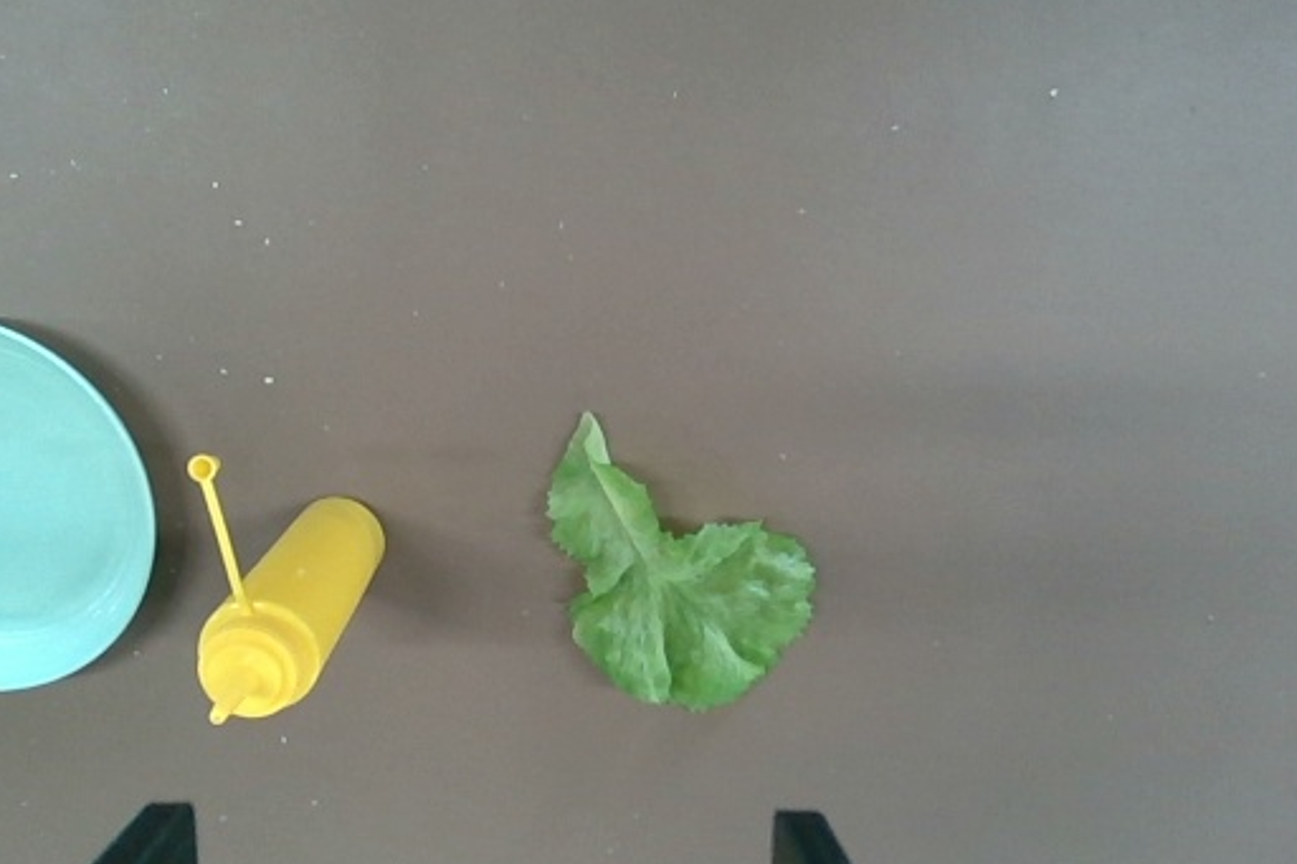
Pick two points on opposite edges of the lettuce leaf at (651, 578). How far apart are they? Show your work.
Actual size ~ 14.6 cm
Endpoints: (545, 514), (779, 657)
Size in the image = sqrt((779 - 545)**2 + (657 - 514)**2) = 274 px
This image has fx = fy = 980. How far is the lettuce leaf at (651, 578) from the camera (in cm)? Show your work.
Depth = focal length * actual size / size in the image = 980 * 14.6 / 274 = 52.2 cm
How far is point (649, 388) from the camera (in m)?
0.488
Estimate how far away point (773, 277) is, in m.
0.471
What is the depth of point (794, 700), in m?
0.533
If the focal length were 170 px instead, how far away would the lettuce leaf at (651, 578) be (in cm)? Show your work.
Depth = focal length * actual size / size in the image = 170 * 14.6 / 274 = 9.1 cm
